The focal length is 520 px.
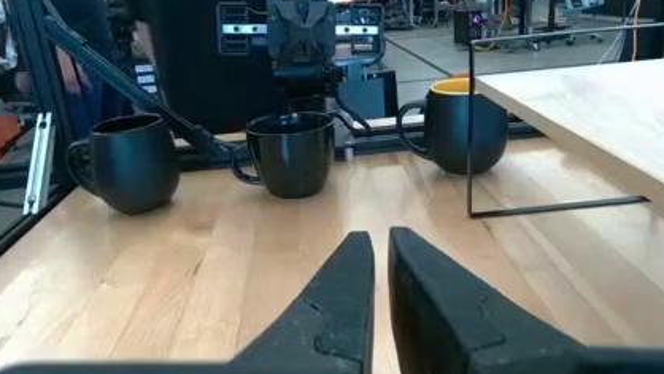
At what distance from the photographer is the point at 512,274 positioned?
0.442 m

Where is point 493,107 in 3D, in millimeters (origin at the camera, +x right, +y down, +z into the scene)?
(190, -94, 612)

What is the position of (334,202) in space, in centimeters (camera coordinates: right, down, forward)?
(0.2, 1.8, 60.9)

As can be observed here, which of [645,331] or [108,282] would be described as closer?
[645,331]

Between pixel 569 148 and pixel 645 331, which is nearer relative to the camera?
pixel 569 148

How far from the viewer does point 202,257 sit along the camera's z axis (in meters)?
0.510

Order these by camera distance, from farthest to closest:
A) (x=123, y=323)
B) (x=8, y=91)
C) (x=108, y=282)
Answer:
(x=8, y=91) → (x=108, y=282) → (x=123, y=323)

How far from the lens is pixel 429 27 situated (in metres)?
4.573

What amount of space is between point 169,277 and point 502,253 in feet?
1.010

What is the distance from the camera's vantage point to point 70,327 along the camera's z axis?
0.419 metres

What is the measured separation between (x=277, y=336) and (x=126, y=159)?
577 mm

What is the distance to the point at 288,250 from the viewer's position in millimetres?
511

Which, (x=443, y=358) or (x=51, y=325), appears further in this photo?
(x=51, y=325)

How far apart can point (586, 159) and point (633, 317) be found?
15.5 cm

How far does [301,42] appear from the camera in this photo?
54.9cm

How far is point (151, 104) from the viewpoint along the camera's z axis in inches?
28.49

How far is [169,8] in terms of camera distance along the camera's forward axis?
0.820 m

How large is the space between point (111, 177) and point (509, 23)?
445.5 cm

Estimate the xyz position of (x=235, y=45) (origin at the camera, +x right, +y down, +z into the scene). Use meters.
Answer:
(-0.108, -0.158, 0.571)

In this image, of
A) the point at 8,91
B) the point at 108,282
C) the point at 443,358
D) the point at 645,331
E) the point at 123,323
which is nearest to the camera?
the point at 443,358

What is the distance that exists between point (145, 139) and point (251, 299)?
0.266m

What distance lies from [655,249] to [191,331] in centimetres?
40.4

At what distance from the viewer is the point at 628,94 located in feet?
1.269
